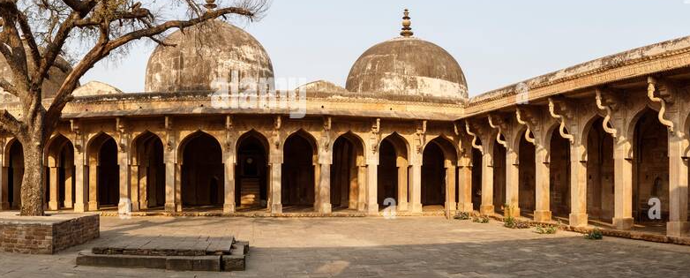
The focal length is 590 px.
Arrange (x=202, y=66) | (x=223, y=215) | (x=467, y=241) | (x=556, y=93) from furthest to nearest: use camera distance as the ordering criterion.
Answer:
(x=202, y=66) > (x=223, y=215) > (x=556, y=93) > (x=467, y=241)

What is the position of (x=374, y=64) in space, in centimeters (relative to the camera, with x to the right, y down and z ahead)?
(137, -362, 2959)

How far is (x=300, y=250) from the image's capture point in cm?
1215

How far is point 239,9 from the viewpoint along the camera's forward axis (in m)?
13.1

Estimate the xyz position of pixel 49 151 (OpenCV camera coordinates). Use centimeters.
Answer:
(-1197, 51, 2278)

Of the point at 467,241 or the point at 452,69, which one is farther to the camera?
the point at 452,69

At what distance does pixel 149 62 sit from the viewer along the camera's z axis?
1042 inches

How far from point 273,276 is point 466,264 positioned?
3637 millimetres

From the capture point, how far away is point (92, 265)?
9360 millimetres

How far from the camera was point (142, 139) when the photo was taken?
22.6m

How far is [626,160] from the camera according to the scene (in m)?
16.5

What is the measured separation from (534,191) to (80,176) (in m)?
18.2

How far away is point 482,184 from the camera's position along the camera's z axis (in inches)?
912

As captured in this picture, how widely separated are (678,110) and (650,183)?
5.73 meters

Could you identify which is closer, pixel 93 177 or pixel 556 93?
pixel 556 93

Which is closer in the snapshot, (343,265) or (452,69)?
(343,265)

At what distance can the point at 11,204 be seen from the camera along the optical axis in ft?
78.4

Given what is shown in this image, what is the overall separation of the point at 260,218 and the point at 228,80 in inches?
295

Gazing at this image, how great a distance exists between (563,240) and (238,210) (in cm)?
1217

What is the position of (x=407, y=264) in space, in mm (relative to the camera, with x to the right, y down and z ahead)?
(1041, 2169, 10572)

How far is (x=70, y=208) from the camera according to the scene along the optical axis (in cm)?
2313

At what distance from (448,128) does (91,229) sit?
15212mm

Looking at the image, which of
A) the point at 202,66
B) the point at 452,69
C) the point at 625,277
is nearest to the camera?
the point at 625,277
